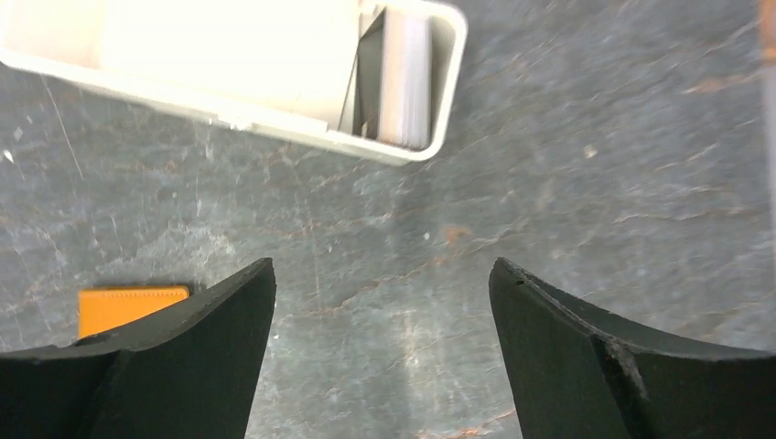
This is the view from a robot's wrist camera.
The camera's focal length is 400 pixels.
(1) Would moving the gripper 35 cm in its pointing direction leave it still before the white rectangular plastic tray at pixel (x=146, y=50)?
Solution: no
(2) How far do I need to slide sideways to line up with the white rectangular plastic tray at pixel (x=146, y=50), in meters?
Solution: left by 0.176 m
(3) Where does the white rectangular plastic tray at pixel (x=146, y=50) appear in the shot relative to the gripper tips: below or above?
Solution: above
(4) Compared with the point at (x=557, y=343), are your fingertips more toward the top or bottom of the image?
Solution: top
